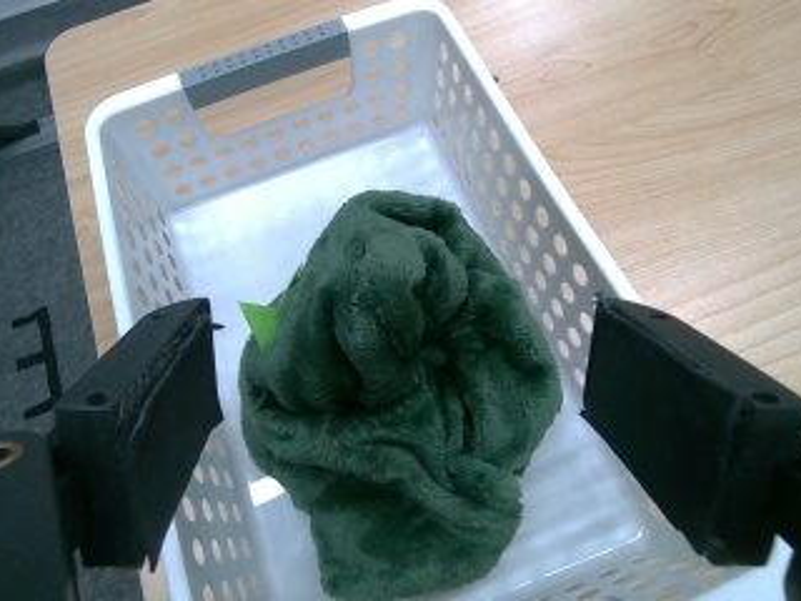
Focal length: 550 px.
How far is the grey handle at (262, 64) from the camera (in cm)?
25.2
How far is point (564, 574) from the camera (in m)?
0.213
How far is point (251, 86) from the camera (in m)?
0.256
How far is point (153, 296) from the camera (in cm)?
23.1
